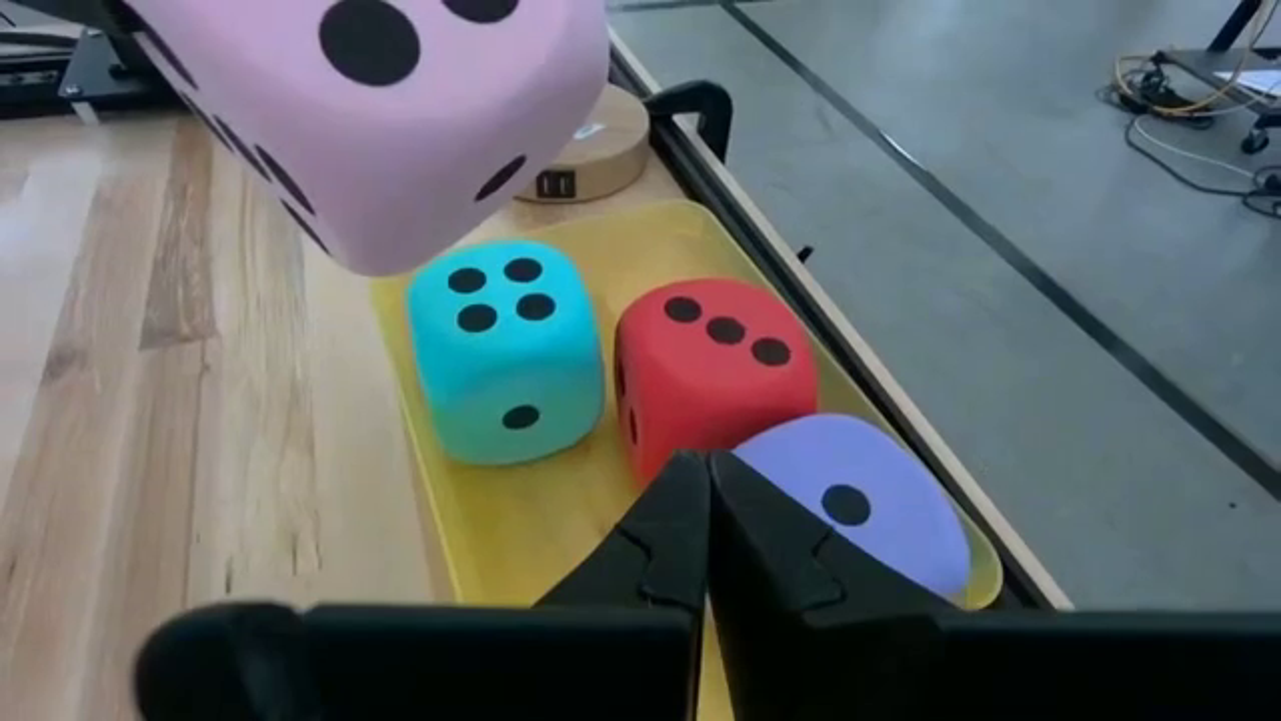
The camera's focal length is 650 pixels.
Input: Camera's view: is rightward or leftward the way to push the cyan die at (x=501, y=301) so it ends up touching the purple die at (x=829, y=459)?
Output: Rightward.
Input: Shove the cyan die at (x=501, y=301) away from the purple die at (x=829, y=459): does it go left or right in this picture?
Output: Left.
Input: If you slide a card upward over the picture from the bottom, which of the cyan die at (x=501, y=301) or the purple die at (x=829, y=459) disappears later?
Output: The cyan die.
